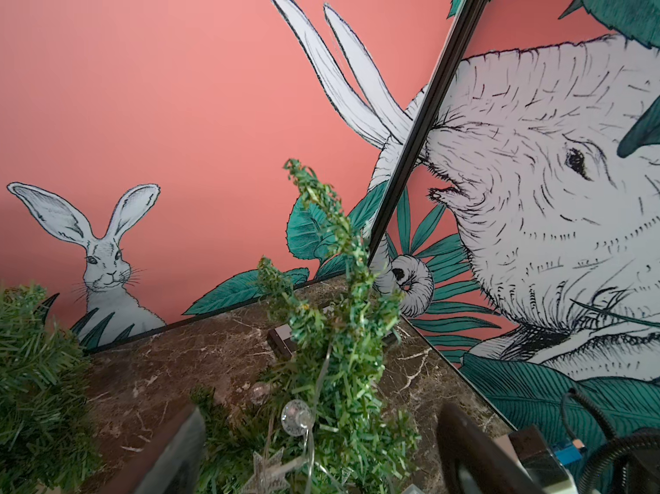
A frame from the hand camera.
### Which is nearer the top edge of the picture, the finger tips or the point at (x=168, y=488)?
The finger tips.

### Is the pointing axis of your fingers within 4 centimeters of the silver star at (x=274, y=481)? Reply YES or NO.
NO.

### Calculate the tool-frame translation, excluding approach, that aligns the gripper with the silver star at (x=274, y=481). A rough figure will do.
Left: 2 centimeters; down: 9 centimeters.

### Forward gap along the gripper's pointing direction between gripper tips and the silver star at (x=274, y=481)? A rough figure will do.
3 centimeters.

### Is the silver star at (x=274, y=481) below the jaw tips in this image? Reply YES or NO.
YES.

